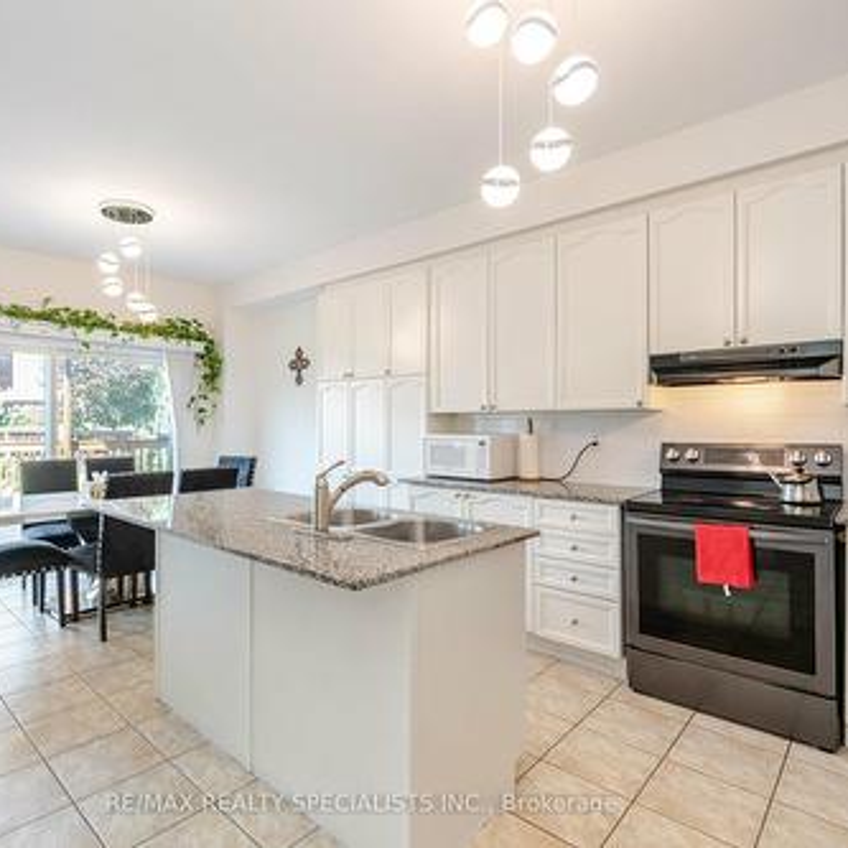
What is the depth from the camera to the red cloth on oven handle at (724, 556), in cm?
229.1
